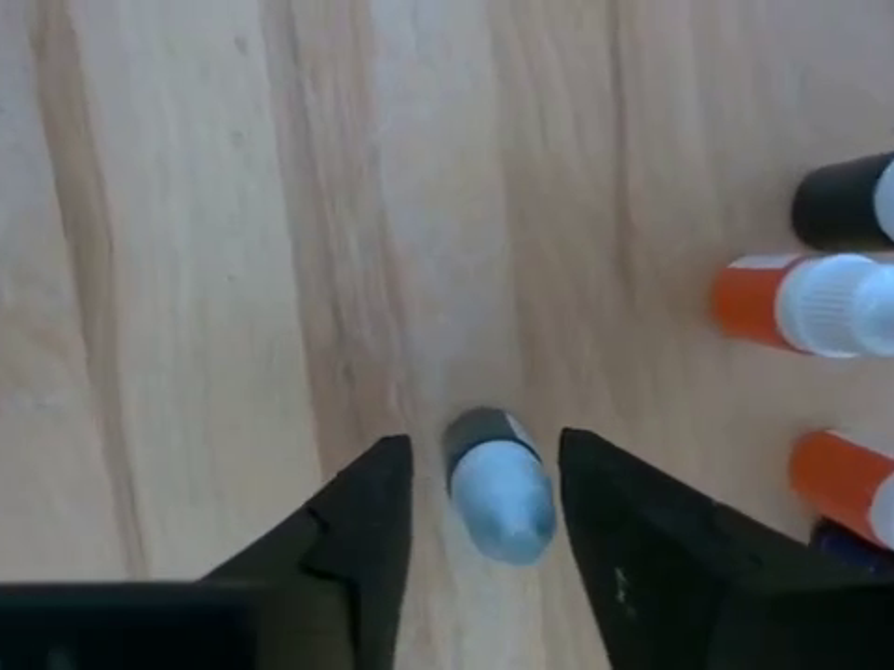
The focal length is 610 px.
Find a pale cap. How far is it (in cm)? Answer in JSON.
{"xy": [498, 494], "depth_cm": 9.3}
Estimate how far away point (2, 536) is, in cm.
13.1
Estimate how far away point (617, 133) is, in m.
0.122
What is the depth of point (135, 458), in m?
0.129
